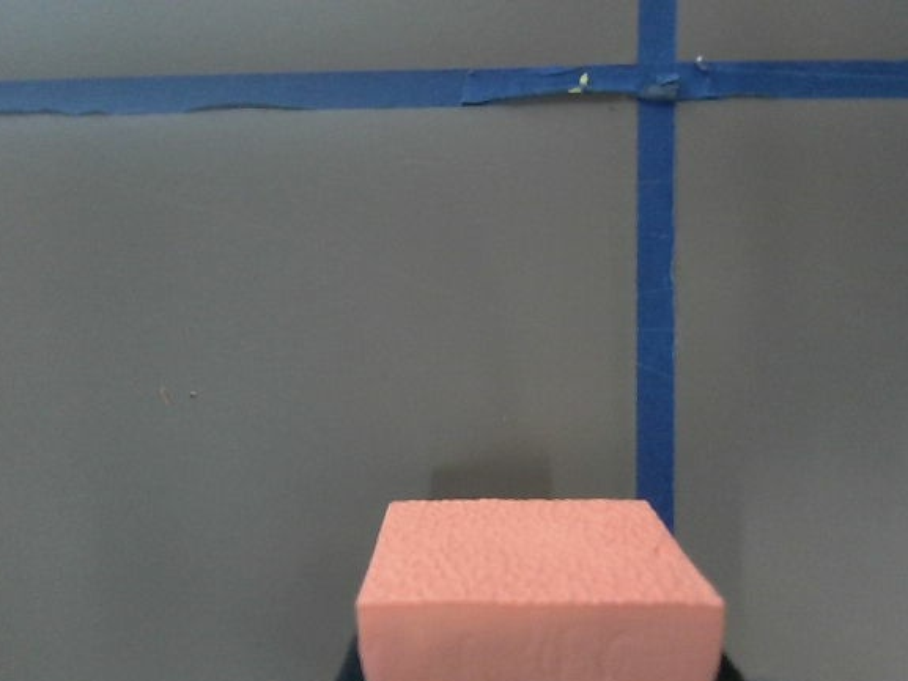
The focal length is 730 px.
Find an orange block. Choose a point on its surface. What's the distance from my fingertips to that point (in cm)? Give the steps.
Where the fingertips would meet: pixel (525, 643), depth ≈ 16.0 cm
Orange block: pixel (532, 628), depth ≈ 13.0 cm
Ahead = object depth - fingertip depth = 13.0 - 16.0 = -3.0 cm
Right of the fingertips ≈ -0.1 cm
Down from the fingertips ≈ -1.4 cm
Straight-line distance = sqrt(ahead^2 + right^2 + down^2) = sqrt((-3.0)^2 + (-0.1)^2 + (-1.4)^2) = 3.3 cm
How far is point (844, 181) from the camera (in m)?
0.188
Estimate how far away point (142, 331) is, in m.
0.194
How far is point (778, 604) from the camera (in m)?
0.192
